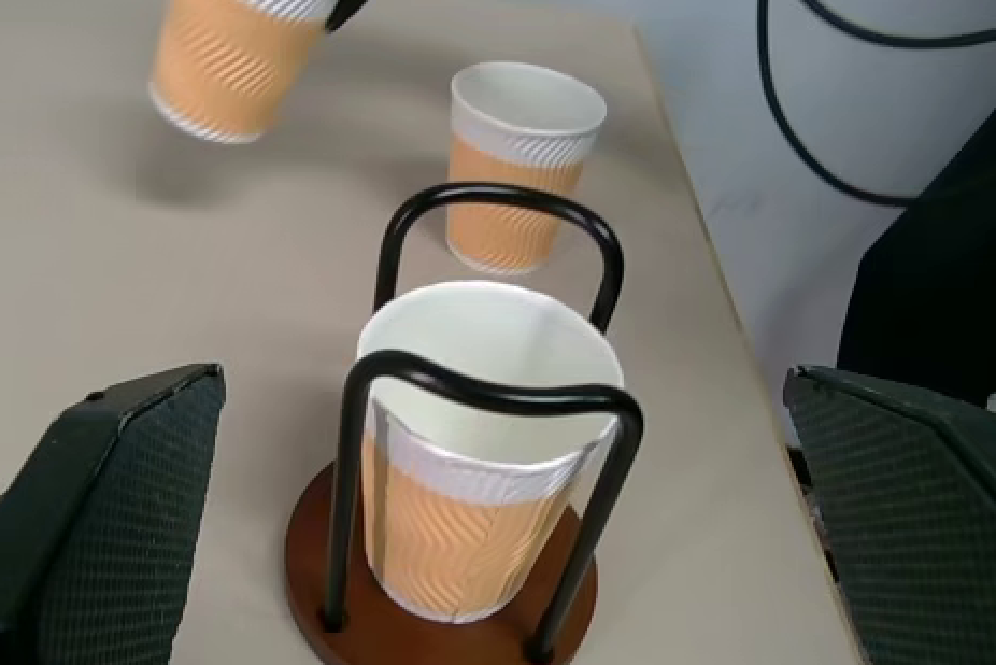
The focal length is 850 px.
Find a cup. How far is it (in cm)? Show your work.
Position in the image: (250, 5)
Endpoints: (168, 2), (320, 32)
Span in the image = √((320 − 168)² + (32 − 2)²) = 155 px
Real span ≈ 6.2 cm
Depth = focal length × real span / span in the image = 850 × 6.2 / 155 = 34.0 cm
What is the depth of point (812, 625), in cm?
28.9
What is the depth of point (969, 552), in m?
0.070
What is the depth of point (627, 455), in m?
0.204
